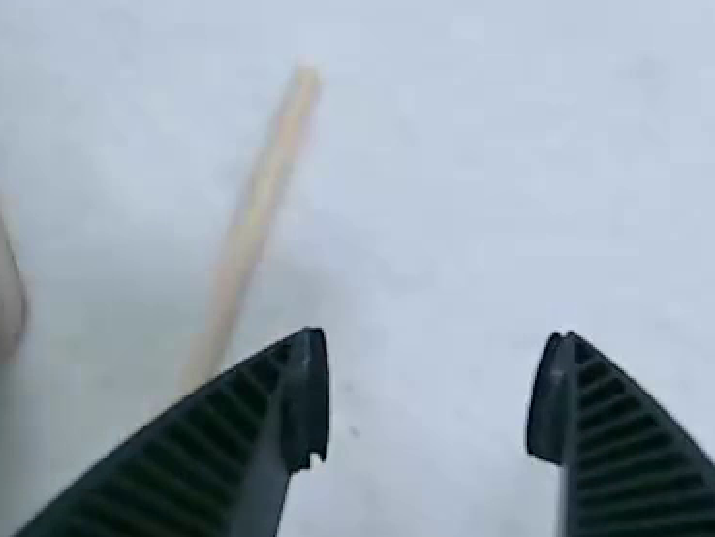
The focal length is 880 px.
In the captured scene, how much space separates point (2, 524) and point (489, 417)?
13.0cm

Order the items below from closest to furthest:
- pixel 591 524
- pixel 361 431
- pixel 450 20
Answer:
1. pixel 591 524
2. pixel 450 20
3. pixel 361 431

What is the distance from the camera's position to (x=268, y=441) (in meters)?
0.113

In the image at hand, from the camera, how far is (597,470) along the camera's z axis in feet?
0.331

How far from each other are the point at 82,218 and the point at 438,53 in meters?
0.091

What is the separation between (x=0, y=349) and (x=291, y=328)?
0.236 ft

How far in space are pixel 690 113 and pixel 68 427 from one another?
0.539 ft

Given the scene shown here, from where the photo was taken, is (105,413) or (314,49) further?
(105,413)

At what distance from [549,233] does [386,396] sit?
54mm

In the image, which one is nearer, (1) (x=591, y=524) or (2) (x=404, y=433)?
(1) (x=591, y=524)

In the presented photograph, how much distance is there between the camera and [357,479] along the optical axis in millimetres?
218

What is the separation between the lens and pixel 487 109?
188 mm

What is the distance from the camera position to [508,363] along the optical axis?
20.5 centimetres

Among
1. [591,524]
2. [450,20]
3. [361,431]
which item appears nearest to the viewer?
[591,524]

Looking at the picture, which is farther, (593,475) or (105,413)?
(105,413)

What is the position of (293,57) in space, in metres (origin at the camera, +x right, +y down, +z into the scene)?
(-0.014, -0.046, 0.189)

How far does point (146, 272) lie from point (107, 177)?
0.079 ft

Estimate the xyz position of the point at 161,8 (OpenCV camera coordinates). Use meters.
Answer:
(-0.043, -0.057, 0.189)

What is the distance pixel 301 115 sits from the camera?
19.3 centimetres

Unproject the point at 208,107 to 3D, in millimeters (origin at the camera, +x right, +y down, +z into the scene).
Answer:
(-33, -36, 195)

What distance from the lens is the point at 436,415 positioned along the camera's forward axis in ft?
0.691

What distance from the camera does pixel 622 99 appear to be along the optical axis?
18.4 centimetres

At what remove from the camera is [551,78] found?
0.185m
